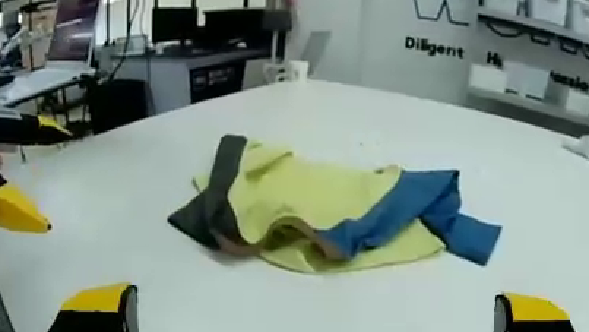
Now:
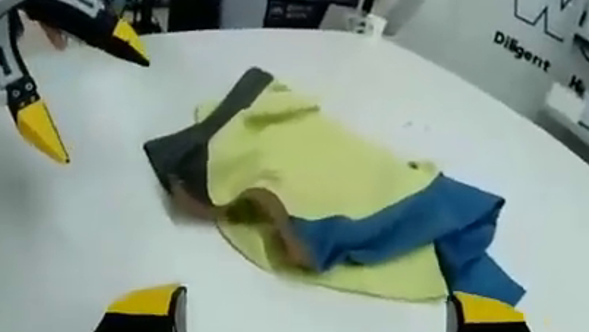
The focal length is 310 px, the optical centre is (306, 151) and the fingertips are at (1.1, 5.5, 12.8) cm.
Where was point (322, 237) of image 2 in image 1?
[342, 236]
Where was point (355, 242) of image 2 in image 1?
[364, 233]
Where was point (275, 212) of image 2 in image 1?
[304, 229]
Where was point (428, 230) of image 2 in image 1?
[411, 210]
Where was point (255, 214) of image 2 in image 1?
[285, 238]
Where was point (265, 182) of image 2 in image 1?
[285, 212]
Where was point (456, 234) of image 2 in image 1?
[432, 206]
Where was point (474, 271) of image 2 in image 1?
[455, 226]
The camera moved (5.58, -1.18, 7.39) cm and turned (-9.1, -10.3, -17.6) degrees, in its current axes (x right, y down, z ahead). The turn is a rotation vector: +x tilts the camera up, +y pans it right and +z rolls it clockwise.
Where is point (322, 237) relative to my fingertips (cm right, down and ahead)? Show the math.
Match in image 1: (342, 236)
Lens distortion: small
Corrected for the turn = (342, 236) rotated by (9.1, 10.3, 17.6) degrees = (377, 203)
Disparity in x = 377 - 322 = 55 px
Pixels from centre = 377 - 306 = 71 px
Depth = (focal length * move right - pixels from centre * move ahead) / disparity = (310 * 5.58 - 71 * 7.39) / 55 = (1729.8 - 524.69) / 55 = 1205.11 / 55 = 21.9 cm
Right of the camera ~ 1.2 cm
Down from the camera ~ 6.2 cm
Offset = (right, down, depth) - fingertips = (1.2, 6.2, 21.9) - (1.1, 5.5, 12.8) = (0.1, 0.7, 9.1) cm
Between the fingers? no
